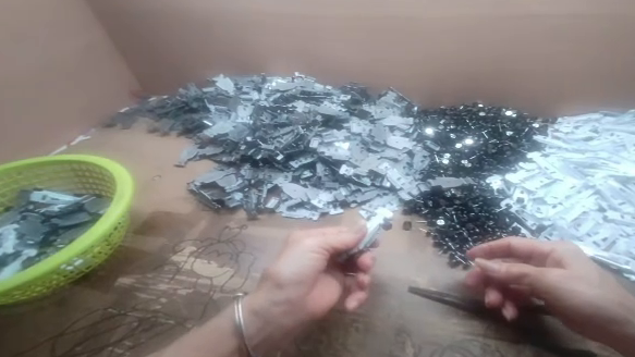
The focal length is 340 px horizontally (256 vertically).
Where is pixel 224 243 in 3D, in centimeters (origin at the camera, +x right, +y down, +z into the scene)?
(-10.1, 9.4, 39.4)

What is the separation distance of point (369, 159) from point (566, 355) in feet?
1.002

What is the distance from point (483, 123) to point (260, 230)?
36.8 cm

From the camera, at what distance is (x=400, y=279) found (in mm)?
341

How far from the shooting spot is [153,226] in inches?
16.73

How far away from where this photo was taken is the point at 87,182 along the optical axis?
444 millimetres

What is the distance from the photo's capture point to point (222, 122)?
0.537 meters

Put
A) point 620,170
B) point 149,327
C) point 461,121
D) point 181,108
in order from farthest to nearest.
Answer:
point 181,108 → point 461,121 → point 620,170 → point 149,327

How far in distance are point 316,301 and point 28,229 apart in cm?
35.8

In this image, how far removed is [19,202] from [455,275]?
1.668 ft

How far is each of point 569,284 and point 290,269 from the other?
0.619ft

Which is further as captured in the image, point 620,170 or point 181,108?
point 181,108

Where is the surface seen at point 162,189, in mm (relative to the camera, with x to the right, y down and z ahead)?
(-205, 18, 474)

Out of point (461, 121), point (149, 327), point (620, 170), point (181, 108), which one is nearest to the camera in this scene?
point (149, 327)

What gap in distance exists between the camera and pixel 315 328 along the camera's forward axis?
0.307 meters

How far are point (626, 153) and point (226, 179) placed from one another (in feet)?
1.707

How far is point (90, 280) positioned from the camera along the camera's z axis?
373 millimetres

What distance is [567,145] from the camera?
45.6cm

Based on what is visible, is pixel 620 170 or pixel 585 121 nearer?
pixel 620 170

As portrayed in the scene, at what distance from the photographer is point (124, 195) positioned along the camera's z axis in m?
0.360

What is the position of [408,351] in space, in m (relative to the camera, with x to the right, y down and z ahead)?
(0.075, 0.186, 0.283)

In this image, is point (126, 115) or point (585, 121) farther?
point (126, 115)

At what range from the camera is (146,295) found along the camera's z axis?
0.353 meters
